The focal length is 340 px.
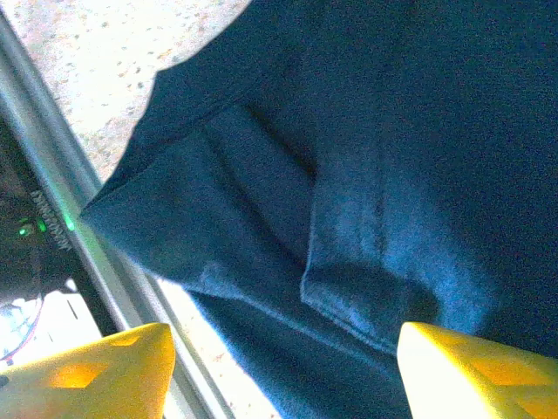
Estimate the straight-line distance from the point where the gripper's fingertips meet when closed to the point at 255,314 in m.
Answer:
0.050

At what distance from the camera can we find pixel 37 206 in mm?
214

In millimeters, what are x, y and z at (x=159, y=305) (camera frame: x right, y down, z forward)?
(-66, 50, 185)

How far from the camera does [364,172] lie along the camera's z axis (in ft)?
0.355

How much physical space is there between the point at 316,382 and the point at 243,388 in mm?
49

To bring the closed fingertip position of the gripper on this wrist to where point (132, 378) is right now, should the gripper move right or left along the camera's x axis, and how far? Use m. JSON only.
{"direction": "left", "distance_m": 0.032}

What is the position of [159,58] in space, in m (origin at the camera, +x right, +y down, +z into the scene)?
(-0.055, -0.071, 0.156)

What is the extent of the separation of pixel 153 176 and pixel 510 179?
0.419 ft

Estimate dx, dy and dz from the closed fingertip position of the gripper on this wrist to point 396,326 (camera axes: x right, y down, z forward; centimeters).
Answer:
(3.3, -0.1, 0.9)

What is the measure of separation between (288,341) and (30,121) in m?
0.222

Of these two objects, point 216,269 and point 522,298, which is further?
point 216,269

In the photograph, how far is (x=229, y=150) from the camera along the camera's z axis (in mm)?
141

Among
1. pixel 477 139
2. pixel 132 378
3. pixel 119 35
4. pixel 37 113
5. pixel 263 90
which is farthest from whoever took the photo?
pixel 37 113

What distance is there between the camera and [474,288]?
0.090 m

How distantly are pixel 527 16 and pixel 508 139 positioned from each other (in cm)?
3.2

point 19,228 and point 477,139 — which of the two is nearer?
point 477,139

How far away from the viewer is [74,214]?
217 millimetres

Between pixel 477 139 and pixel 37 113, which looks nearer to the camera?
pixel 477 139

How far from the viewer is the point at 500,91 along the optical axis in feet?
0.312

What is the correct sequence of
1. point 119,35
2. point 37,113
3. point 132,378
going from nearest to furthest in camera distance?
1. point 132,378
2. point 119,35
3. point 37,113

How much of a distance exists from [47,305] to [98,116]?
13.3 cm

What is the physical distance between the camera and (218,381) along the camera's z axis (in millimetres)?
171

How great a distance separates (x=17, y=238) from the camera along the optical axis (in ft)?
0.658

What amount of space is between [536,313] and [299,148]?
89 millimetres

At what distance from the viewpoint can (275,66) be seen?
129mm

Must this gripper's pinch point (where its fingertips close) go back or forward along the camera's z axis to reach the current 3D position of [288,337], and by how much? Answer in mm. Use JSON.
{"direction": "forward", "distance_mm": 43}

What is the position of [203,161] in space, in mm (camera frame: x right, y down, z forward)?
(-32, -21, 142)
